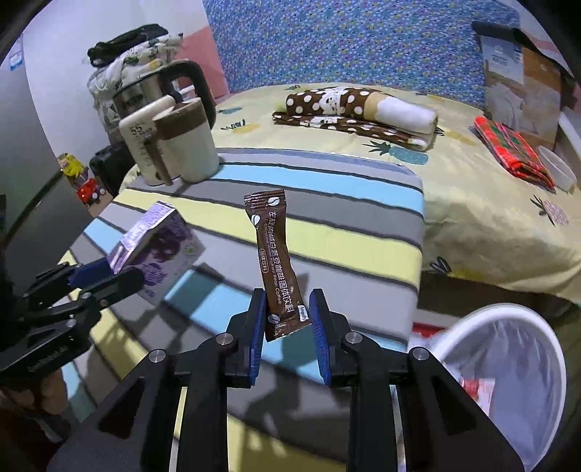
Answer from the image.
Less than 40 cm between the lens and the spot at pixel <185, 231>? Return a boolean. True
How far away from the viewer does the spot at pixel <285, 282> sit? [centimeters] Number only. 12.1
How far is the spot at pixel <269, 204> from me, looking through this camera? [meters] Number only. 0.143
